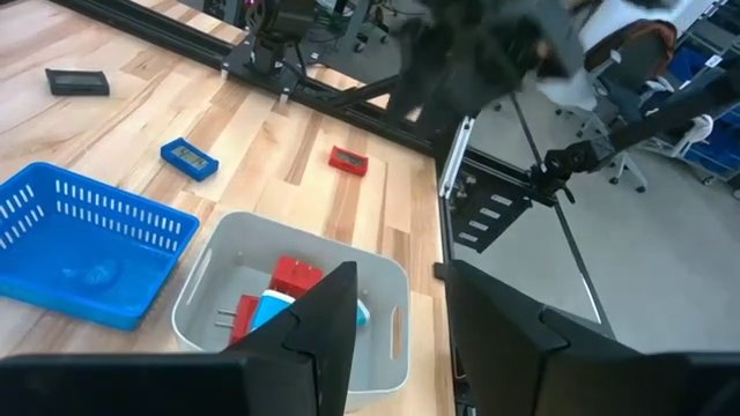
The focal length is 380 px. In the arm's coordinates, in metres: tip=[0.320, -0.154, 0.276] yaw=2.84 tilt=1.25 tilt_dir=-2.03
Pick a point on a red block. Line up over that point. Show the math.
Red block: pixel (296, 275)
Going straight down, the gripper lands: below the picture
Offset right in the picture: about 0.003 m
Offset up in the picture: about 0.166 m
Picture right, in the arm's axes = (cos(yaw), sin(yaw)) = (cos(2.84), sin(2.84)) = (-0.955, 0.297)
Picture up, in the arm's axes = (-sin(yaw), cos(yaw)) = (-0.297, -0.955)
Move = offset right * picture right + offset up * picture up = 0.003 * (-0.955, 0.297) + 0.166 * (-0.297, -0.955) = (-0.052, -0.158) m
New position = tip + move = (0.320, -0.154) + (-0.052, -0.158) = (0.268, -0.312) m
Distance to move = sqrt((-0.052)^2 + (-0.158)^2) = 0.166 m
Lined up already (within 0.02 m)? 0.166 >= 0.02, so no
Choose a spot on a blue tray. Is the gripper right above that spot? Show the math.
Blue tray: pixel (94, 240)
Going straight down, the gripper lands: below the picture
Offset right in the picture: about -0.191 m
Offset up in the picture: about 0.189 m
Picture right, in the arm's axes = (cos(yaw), sin(yaw)) = (cos(2.84), sin(2.84)) = (-0.955, 0.297)
Picture up, in the arm's axes = (-sin(yaw), cos(yaw)) = (-0.297, -0.955)
Move = offset right * picture right + offset up * picture up = -0.191 * (-0.955, 0.297) + 0.189 * (-0.297, -0.955) = (0.126, -0.237) m
New position = tip + move = (0.320, -0.154) + (0.126, -0.237) = (0.446, -0.391) m
Distance to move = sqrt(0.126^2 + (-0.237)^2) = 0.268 m
Lined up (within 0.02 m)? 0.268 >= 0.02, so no
